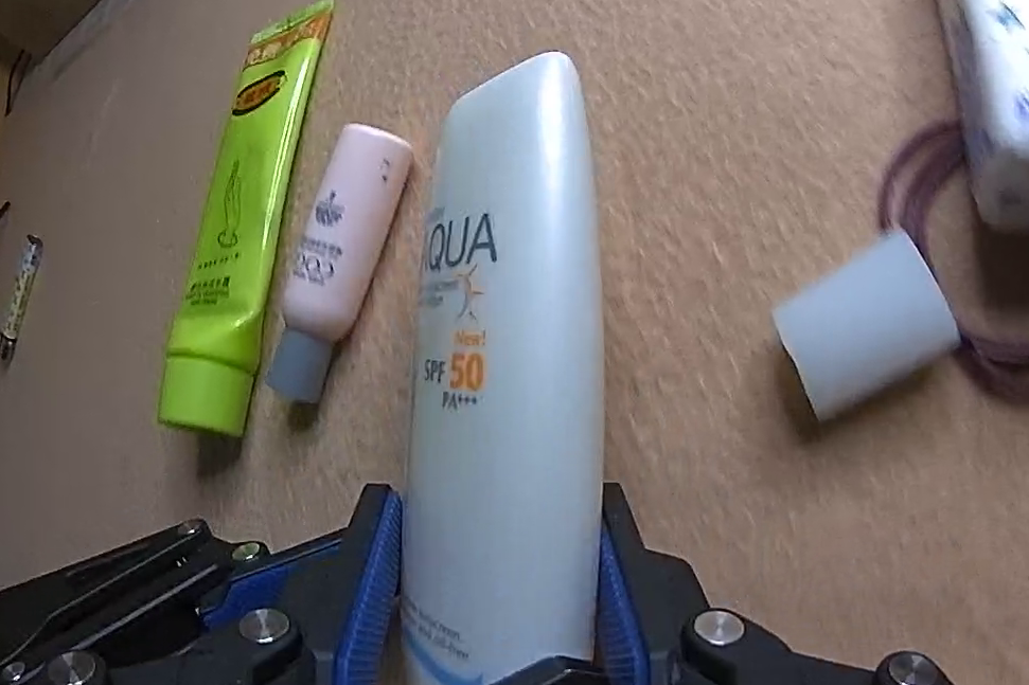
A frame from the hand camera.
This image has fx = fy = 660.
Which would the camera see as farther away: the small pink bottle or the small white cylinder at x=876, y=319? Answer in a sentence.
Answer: Depth comparison of the small pink bottle and the small white cylinder at x=876, y=319: the farther is the small pink bottle.
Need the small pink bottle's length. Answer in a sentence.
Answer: The longest measurement of the small pink bottle is around 7.1 centimetres.
